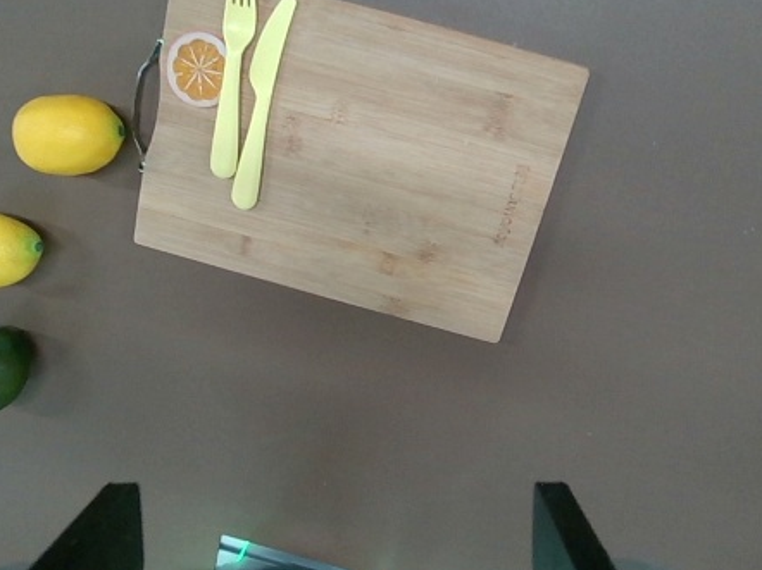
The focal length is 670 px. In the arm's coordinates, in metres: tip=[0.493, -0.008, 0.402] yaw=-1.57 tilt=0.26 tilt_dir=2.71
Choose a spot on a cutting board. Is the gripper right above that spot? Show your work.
Cutting board: pixel (419, 135)
Where the gripper would land: (421, 166)
Error right in the picture ≈ -0.002 m
Error up in the picture ≈ 0.025 m
Picture right, in the arm's axes = (cos(yaw), sin(yaw)) = (cos(-1.57), sin(-1.57)) = (0.001, -1.000)
Picture up, in the arm's axes = (-sin(yaw), cos(yaw)) = (1.000, 0.001)
Move = error right × picture right + error up × picture up = -0.002 × (0.001, -1.000) + 0.025 × (1.000, 0.001) = (0.025, 0.002) m
Goal = tip + move = (0.493, -0.008) + (0.025, 0.002) = (0.518, -0.006) m
Length of the move = √(0.025² + 0.002²) = 0.025 m
Lined up (within 0.02 m)? 0.025 ≥ 0.02, so no
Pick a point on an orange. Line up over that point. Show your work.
Orange: pixel (197, 55)
Where the gripper would land: (421, 166)
Error right in the picture ≈ -0.178 m
Error up in the picture ≈ 0.088 m
Picture right, in the arm's axes = (cos(yaw), sin(yaw)) = (cos(-1.57), sin(-1.57)) = (0.001, -1.000)
Picture up, in the arm's axes = (-sin(yaw), cos(yaw)) = (1.000, 0.001)
Move = error right × picture right + error up × picture up = -0.178 × (0.001, -1.000) + 0.088 × (1.000, 0.001) = (0.088, 0.178) m
Goal = tip + move = (0.493, -0.008) + (0.088, 0.178) = (0.581, 0.170) m
Length of the move = √(0.088² + 0.178²) = 0.199 m
Lined up before moving (within 0.02 m)? 0.199 ≥ 0.02, so no
